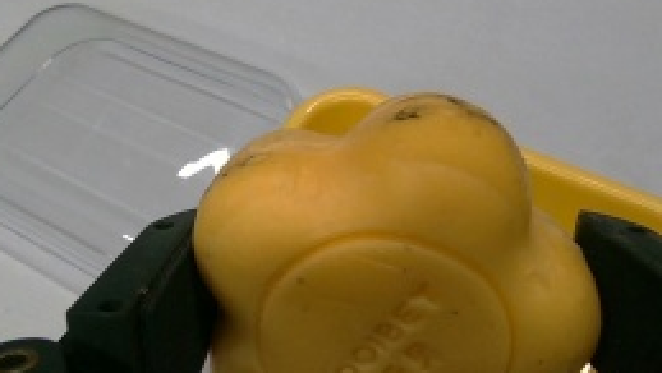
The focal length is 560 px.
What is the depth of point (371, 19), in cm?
24.6
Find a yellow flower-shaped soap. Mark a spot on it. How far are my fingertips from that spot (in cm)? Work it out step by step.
Where the fingertips would meet: at (388, 259), depth ≈ 11.2 cm
Yellow flower-shaped soap: at (400, 282), depth ≈ 7.2 cm
Ahead = object depth - fingertip depth = 7.2 - 11.2 = -4.0 cm
Right of the fingertips ≈ -0.2 cm
Down from the fingertips ≈ 0.1 cm
Total distance = √(ahead² + right² + down²) = √((-4.0)² + (-0.2)² + 0.1²) = 4.0 cm
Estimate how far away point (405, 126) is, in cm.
7.1
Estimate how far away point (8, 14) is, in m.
0.266
